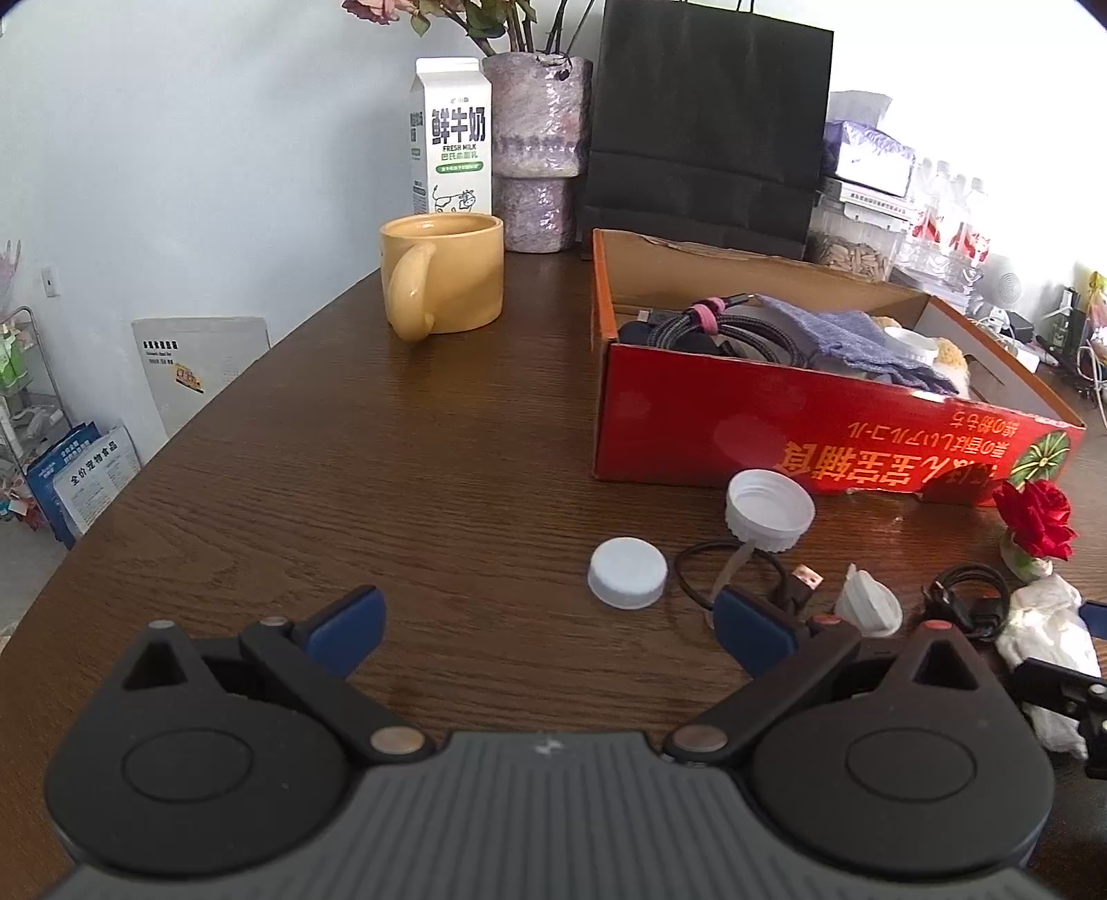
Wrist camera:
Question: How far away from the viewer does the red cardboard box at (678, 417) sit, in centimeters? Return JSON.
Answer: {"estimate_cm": 21.5}

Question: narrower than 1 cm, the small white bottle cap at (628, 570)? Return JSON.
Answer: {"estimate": false}

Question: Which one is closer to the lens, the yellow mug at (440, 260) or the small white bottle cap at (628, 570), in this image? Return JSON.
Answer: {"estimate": "small white bottle cap"}

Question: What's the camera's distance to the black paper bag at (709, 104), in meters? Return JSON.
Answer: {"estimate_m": 0.435}

